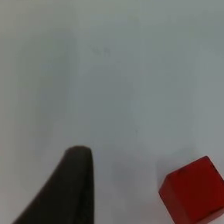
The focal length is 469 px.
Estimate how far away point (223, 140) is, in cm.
54.2
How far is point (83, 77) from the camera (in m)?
0.576
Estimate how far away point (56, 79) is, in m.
0.571
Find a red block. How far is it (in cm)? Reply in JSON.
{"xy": [196, 191], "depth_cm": 45.0}
